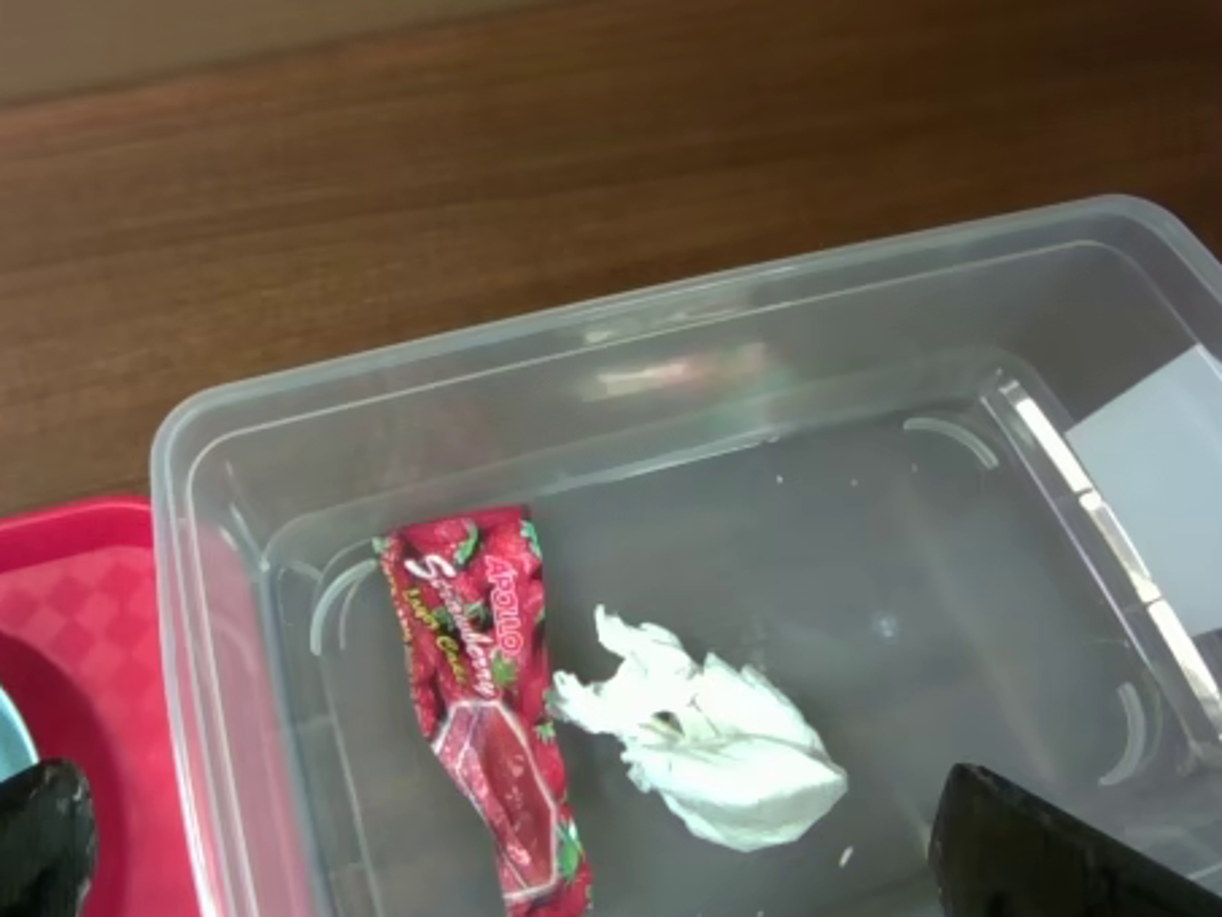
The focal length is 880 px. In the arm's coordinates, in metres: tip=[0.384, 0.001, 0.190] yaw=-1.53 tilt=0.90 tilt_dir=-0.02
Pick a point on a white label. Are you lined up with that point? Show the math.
White label: pixel (1207, 462)
Where the gripper would land if lowered straight down: (466, 882)
Offset right in the image ≈ 0.230 m
Offset up in the image ≈ 0.120 m
Image right, in the arm's axes = (cos(yaw), sin(yaw)) = (cos(-1.53), sin(-1.53)) = (0.041, -0.999)
Image up, in the arm's axes = (-sin(yaw), cos(yaw)) = (0.999, 0.041)
Move = offset right · image right + offset up · image up = 0.230 · (0.041, -0.999) + 0.120 · (0.999, 0.041) = (0.129, -0.225) m
Target = tip + move = (0.384, 0.001) + (0.129, -0.225) = (0.513, -0.224) m
Length of the move = √(0.129² + (-0.225)²) = 0.259 m
Lined up (within 0.02 m)? 0.259 ≥ 0.02, so no
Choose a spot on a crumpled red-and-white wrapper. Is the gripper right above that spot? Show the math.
Crumpled red-and-white wrapper: pixel (497, 705)
Where the gripper would land if lowered straight down: (466, 882)
Offset right in the image ≈ 0.008 m
Offset up in the image ≈ 0.052 m
Image right, in the arm's axes = (cos(yaw), sin(yaw)) = (cos(-1.53), sin(-1.53)) = (0.041, -0.999)
Image up, in the arm's axes = (-sin(yaw), cos(yaw)) = (0.999, 0.041)
Move = offset right · image right + offset up · image up = 0.008 · (0.041, -0.999) + 0.052 · (0.999, 0.041) = (0.052, -0.006) m
Target = tip + move = (0.384, 0.001) + (0.052, -0.006) = (0.436, -0.005) m
Length of the move = √(0.052² + (-0.006)²) = 0.052 m
Lined up (within 0.02 m)? 0.052 ≥ 0.02, so no
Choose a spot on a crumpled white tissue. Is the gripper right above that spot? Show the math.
Crumpled white tissue: pixel (708, 743)
Where the gripper would land if lowered straight down: (466, 882)
Offset right in the image ≈ 0.072 m
Offset up in the image ≈ 0.037 m
Image right, in the arm's axes = (cos(yaw), sin(yaw)) = (cos(-1.53), sin(-1.53)) = (0.041, -0.999)
Image up, in the arm's axes = (-sin(yaw), cos(yaw)) = (0.999, 0.041)
Move = offset right · image right + offset up · image up = 0.072 · (0.041, -0.999) + 0.037 · (0.999, 0.041) = (0.040, -0.070) m
Target = tip + move = (0.384, 0.001) + (0.040, -0.070) = (0.424, -0.069) m
Length of the move = √(0.040² + (-0.070)²) = 0.081 m
Lined up (within 0.02 m)? 0.081 ≥ 0.02, so no
